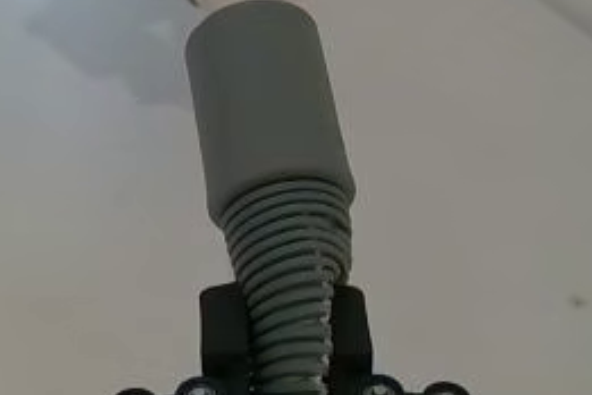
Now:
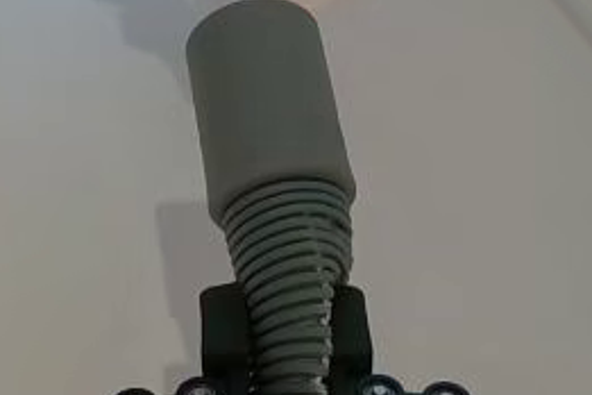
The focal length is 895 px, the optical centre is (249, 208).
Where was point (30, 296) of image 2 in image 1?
out of view
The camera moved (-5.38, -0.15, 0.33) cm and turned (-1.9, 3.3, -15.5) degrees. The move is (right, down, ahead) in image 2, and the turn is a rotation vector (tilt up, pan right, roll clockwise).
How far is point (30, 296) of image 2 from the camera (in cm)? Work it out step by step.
In image 1: out of view, so can't triangulate
Estimated depth ≈ 25.9 cm
